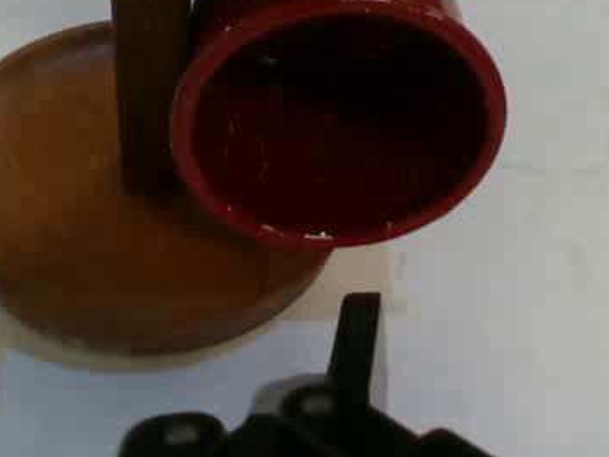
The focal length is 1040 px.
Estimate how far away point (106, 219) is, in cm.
37.1
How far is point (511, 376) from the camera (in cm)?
36.6
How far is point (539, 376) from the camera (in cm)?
36.7
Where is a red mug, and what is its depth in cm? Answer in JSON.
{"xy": [339, 111], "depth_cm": 38.3}
